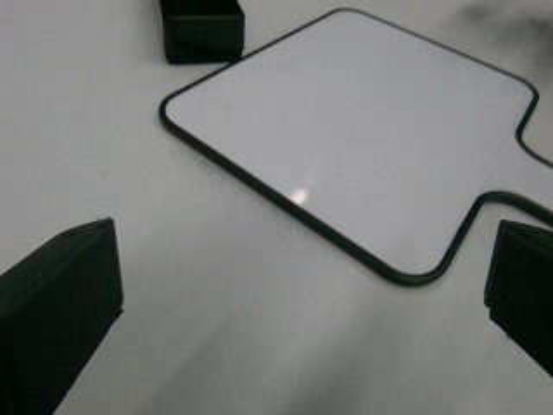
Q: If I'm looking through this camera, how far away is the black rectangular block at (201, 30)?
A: Maybe 220 mm.
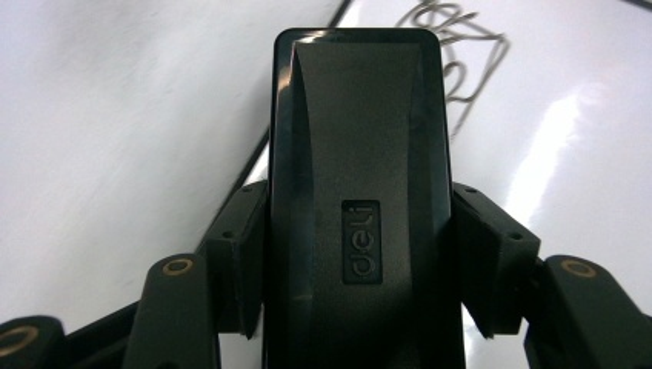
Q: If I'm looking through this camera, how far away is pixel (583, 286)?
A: Maybe 56 mm.
